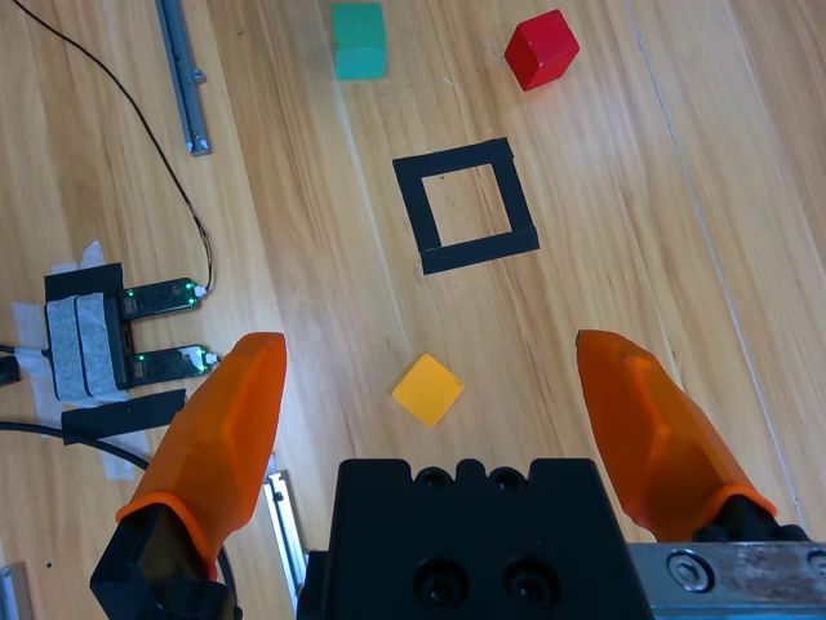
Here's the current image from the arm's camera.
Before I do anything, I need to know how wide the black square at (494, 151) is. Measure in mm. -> 100 mm.
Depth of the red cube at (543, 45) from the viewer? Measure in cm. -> 40.9 cm.
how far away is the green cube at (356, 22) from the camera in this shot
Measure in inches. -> 15.5 in.
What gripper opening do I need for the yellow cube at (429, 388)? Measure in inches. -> 1.6 in.
